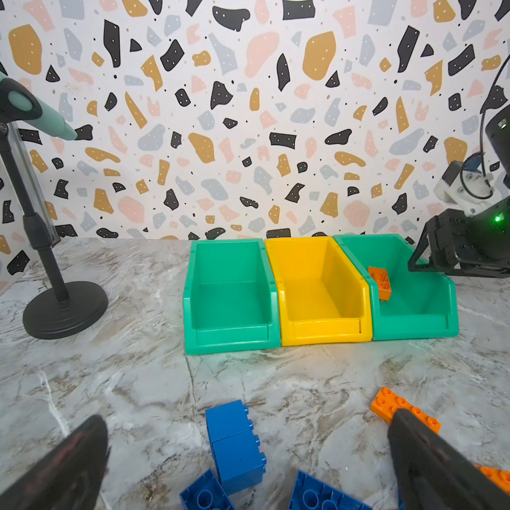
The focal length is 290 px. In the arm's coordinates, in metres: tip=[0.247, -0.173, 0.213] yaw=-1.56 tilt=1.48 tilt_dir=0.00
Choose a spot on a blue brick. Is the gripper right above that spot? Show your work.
Blue brick: at (235, 445)
Where the gripper would land: below the image
Gap right in the image ≈ 0.000 m
Gap up in the image ≈ 0.084 m
Image right, in the arm's axes = (cos(yaw), sin(yaw)) = (cos(-1.56), sin(-1.56)) = (0.011, -1.000)
Image up, in the arm's axes = (-sin(yaw), cos(yaw)) = (1.000, 0.011)
Move = gap right × image right + gap up × image up = 0.000 × (0.011, -1.000) + 0.084 × (1.000, 0.011) = (0.084, 0.001) m
New position = tip + move = (0.247, -0.173) + (0.084, 0.001) = (0.331, -0.172) m
Distance to move = √(0.084² + 0.001²) = 0.084 m
Lined up (within 0.02 m)? 0.084 ≥ 0.02, so no
